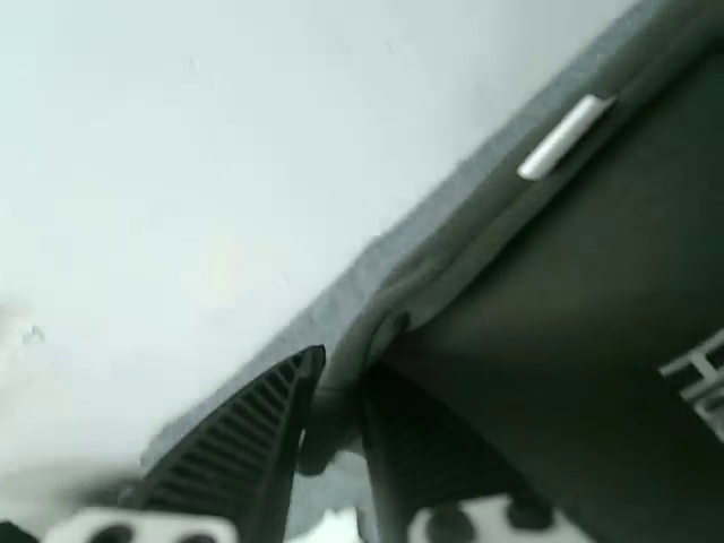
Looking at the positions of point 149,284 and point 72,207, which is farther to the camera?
point 149,284

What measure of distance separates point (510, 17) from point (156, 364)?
46.1cm

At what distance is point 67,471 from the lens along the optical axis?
0.616 m

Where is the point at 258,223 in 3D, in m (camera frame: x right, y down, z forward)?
(-0.092, -0.044, 0.460)

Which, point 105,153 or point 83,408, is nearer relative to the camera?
point 105,153

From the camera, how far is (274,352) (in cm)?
51.7

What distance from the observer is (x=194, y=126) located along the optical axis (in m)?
0.398

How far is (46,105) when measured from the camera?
1.225ft

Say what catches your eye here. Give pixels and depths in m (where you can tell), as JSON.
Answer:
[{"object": "grey desk", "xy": [373, 266], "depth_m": 0.467}, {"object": "dark olive shirt", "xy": [566, 341]}]

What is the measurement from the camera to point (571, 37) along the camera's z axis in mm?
409

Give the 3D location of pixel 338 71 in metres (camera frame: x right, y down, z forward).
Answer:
(-0.017, -0.155, 0.396)

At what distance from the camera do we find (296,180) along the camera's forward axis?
441 millimetres

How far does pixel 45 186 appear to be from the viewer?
40.9cm

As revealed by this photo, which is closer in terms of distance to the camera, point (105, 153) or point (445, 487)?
point (445, 487)

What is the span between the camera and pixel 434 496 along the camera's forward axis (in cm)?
8.5

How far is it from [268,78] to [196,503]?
1.183 ft

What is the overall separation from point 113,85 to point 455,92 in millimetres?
262

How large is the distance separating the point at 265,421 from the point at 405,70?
36.0 centimetres
